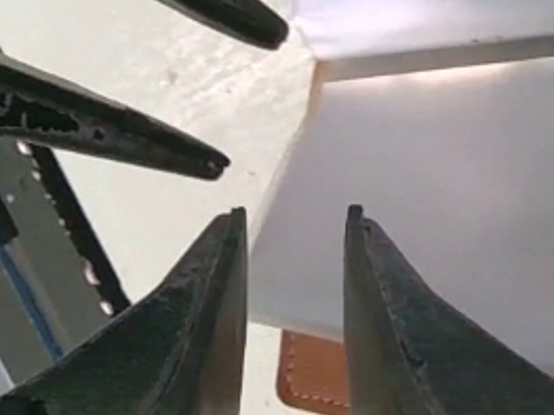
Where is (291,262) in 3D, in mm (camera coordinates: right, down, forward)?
(3, 10, 180)

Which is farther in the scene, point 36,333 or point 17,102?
point 36,333

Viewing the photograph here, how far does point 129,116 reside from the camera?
0.435ft

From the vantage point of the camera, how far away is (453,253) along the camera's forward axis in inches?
6.18

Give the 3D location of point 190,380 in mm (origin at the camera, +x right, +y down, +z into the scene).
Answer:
(-8, 15, 84)

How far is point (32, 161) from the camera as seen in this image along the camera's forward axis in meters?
0.340

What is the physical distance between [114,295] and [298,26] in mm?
160

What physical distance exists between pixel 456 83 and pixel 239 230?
60 millimetres

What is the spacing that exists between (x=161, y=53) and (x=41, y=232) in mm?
128

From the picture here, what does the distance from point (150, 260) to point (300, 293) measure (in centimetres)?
14.6

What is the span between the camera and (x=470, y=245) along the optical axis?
0.155 meters

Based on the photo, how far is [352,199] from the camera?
178 millimetres

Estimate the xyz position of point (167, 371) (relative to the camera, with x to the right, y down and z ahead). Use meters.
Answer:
(-0.010, 0.015, 0.085)

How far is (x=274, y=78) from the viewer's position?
0.232 m

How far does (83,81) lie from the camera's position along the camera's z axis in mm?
294

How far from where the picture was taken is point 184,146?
0.142 metres

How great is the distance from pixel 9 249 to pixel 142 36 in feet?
0.517

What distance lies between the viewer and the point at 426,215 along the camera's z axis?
16.4 cm

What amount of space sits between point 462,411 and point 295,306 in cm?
10.1
